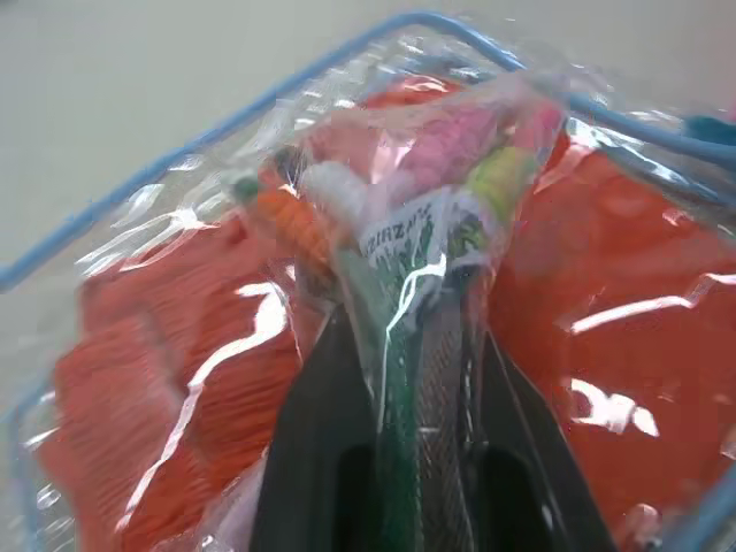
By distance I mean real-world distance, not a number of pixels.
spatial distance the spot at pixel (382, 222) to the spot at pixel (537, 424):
4 cm
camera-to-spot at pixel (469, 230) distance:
7 cm
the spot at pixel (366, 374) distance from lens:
6 cm
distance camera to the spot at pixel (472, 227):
7 cm
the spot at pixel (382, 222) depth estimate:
7 cm
